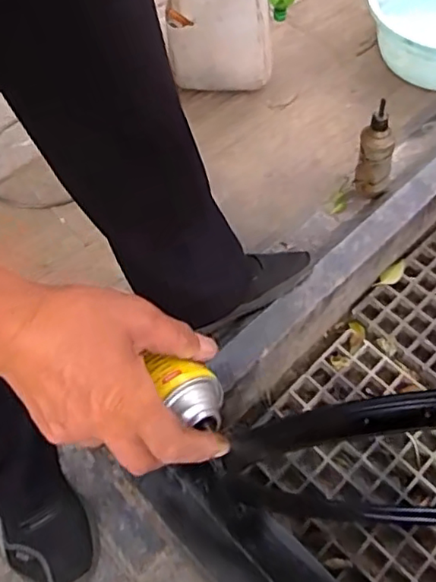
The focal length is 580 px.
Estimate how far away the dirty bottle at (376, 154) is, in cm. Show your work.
Edge pixels: (382, 98), (369, 199)
Physical size ≈ 18.7 cm
Apparent size = √((382 - 369)² + (199 - 98)²) = 102 px
Depth = focal length · physical size / apparent size = 580 · 18.7 / 102 = 106.3 cm
